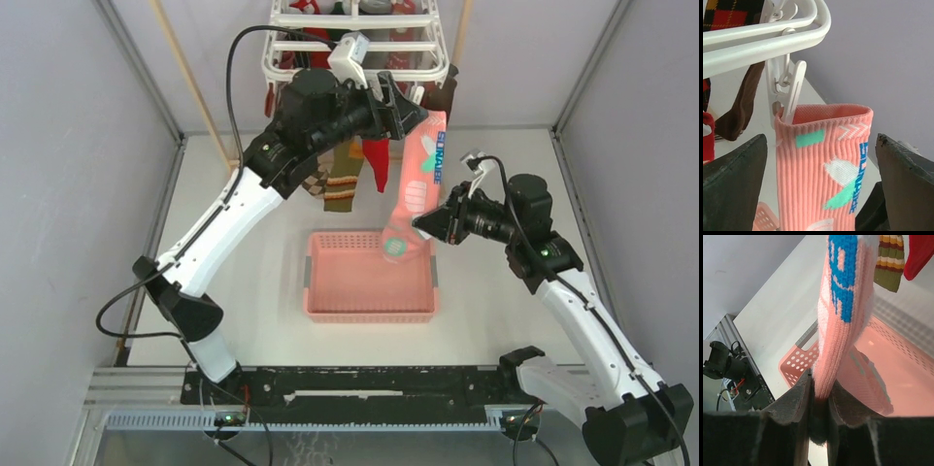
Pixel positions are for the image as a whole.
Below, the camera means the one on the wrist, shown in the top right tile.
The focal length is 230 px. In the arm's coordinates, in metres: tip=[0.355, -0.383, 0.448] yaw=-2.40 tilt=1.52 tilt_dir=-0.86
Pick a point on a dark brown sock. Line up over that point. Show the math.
Dark brown sock: at (737, 111)
Spot straight below the gripper: (795, 161)
Error right in the image: about -0.040 m
Error up in the image: about 0.095 m
Image right, in the arm's axes = (cos(yaw), sin(yaw)) = (cos(-2.40), sin(-2.40)) = (-0.737, -0.675)
Image up, in the arm's axes = (-sin(yaw), cos(yaw)) = (0.675, -0.737)
Move = error right * image right + error up * image up = -0.040 * (-0.737, -0.675) + 0.095 * (0.675, -0.737) = (0.094, -0.043) m
Goal = tip + move = (0.355, -0.383) + (0.094, -0.043) = (0.449, -0.426) m
Distance to move = sqrt(0.094^2 + (-0.043)^2) = 0.103 m
Lined up before the move (within 0.02 m)? 0.103 >= 0.02, so no
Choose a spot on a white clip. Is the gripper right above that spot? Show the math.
White clip: at (785, 87)
Spot straight below the gripper: (795, 161)
Error right in the image: about -0.027 m
Error up in the image: about 0.034 m
Image right, in the arm's axes = (cos(yaw), sin(yaw)) = (cos(-2.40), sin(-2.40)) = (-0.737, -0.675)
Image up, in the arm's axes = (-sin(yaw), cos(yaw)) = (0.675, -0.737)
Move = error right * image right + error up * image up = -0.027 * (-0.737, -0.675) + 0.034 * (0.675, -0.737) = (0.043, -0.007) m
Goal = tip + move = (0.355, -0.383) + (0.043, -0.007) = (0.398, -0.390) m
Distance to move = sqrt(0.043^2 + (-0.007)^2) = 0.044 m
Lined up (within 0.02 m)? 0.044 >= 0.02, so no
